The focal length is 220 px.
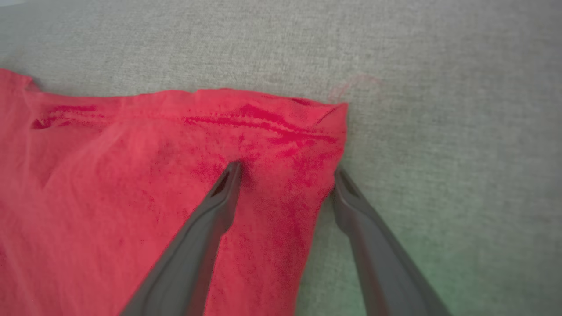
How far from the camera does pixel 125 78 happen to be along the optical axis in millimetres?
142

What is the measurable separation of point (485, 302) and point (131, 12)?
0.876ft

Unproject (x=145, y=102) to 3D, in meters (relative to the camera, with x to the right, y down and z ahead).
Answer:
(-0.082, -0.032, 0.130)

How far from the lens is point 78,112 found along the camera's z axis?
0.448 feet

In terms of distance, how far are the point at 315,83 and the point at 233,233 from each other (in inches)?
3.37

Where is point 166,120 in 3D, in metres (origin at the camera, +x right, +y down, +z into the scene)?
(-0.065, -0.020, 0.122)

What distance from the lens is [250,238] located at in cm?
10.0

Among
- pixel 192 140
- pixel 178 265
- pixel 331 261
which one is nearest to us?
pixel 178 265

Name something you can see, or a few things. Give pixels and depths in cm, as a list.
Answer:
- grey fabric cushion (439, 87): 9.9 cm
- garment (131, 175): 11.7 cm

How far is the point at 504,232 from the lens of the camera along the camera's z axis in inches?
3.34

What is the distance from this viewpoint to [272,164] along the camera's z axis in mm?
104

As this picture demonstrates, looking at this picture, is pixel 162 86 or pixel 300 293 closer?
pixel 300 293

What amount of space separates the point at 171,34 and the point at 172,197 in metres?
0.11

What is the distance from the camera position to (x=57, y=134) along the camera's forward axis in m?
0.14

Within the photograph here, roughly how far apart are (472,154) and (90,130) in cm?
21.3

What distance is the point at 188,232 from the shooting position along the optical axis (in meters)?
0.07

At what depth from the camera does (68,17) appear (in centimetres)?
16.9

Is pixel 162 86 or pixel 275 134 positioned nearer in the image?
pixel 275 134
